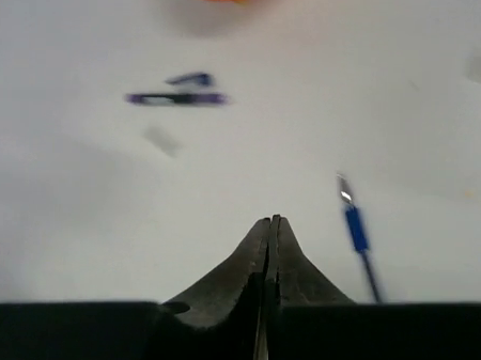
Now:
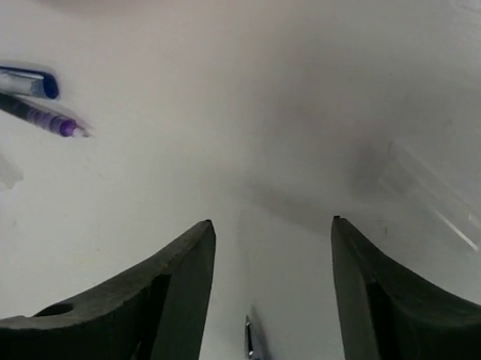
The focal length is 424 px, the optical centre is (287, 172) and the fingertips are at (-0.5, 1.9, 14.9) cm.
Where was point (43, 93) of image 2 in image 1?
[202, 85]
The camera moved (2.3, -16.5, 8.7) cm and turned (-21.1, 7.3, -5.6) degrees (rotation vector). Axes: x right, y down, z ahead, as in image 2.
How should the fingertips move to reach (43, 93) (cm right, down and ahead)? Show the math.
Same point in image 1: (202, 85)
Lens distortion: small
With the camera's turn undone = (202, 85) rotated by (21.1, -7.3, 5.6) degrees = (143, -121)
Parallax in y = -121 - 93 = -214 px
Pixels from centre = -121 - 172 = -293 px
Depth = (focal length * move down - pixels from centre * move ahead) / parallax = (424 * (-16.5) - (-293) * 8.7) / (-214) = (-6996 - (-2549.1)) / (-214) = -4446.9 / (-214) = 20.8 cm
Right of the camera = (x - centre x) * depth / focal length = (43 - 287) * 20.8 / 424 = -12.0 cm
Down from the camera = (y - centre y) * depth / focal length = (93 - 172) * 20.8 / 424 = -3.9 cm
Offset = (right, down, depth) - fingertips = (-12.0, -3.9, 20.8) - (-0.5, 1.9, 14.9) = (-11.5, -5.8, 5.9) cm
If I closed now, would that point be between the fingertips? no
